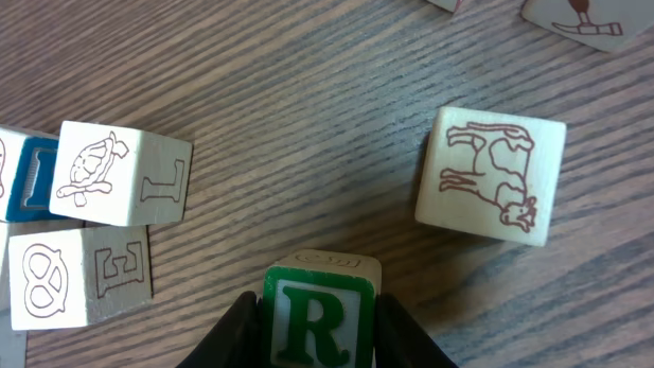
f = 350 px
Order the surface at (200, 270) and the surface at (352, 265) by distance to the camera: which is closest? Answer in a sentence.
The closer one is the surface at (352, 265).
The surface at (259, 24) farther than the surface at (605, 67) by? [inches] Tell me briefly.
1.0 in.
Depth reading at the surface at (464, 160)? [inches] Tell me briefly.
Maybe 3.3 in.
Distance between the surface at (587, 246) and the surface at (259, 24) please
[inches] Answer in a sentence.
My estimate is 5.3 in.
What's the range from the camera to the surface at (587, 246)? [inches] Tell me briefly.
Approximately 4.1 in.
